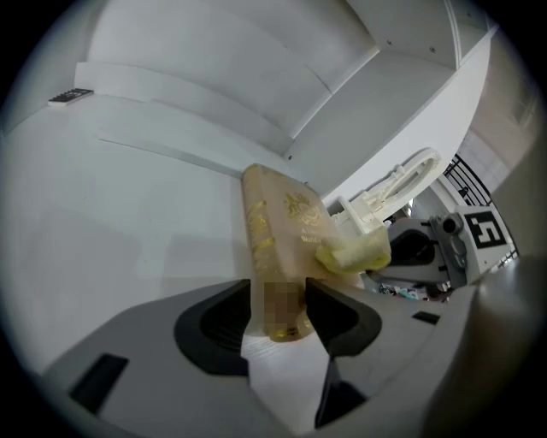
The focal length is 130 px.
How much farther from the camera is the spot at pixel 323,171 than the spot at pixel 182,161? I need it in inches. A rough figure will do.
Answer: 5 in
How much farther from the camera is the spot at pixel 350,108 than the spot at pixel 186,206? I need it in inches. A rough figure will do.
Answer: 4 in
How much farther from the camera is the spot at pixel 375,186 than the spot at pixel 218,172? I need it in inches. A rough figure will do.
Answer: 22 in
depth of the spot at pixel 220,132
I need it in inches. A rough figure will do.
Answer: 10 in
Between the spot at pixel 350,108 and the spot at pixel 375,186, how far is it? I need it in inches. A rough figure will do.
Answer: 28 in
